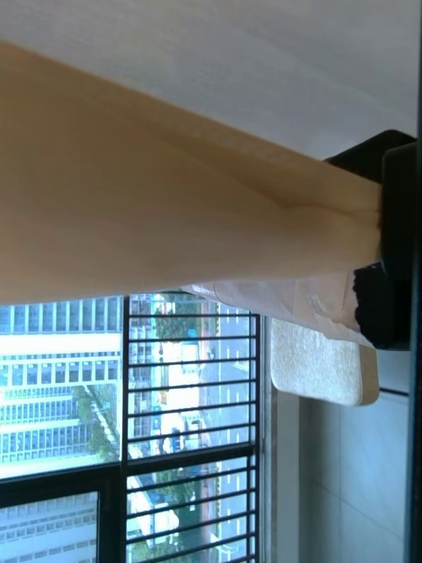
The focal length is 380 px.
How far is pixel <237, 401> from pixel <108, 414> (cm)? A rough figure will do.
72 cm
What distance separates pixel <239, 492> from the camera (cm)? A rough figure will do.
213 cm
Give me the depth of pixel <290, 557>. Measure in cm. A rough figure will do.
207 cm
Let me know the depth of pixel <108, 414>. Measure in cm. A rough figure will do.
185 cm
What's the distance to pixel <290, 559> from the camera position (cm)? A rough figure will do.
207 cm
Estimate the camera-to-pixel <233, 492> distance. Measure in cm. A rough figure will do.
212 cm
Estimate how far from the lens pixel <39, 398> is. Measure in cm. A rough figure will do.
171 cm
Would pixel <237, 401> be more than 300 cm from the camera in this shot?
No
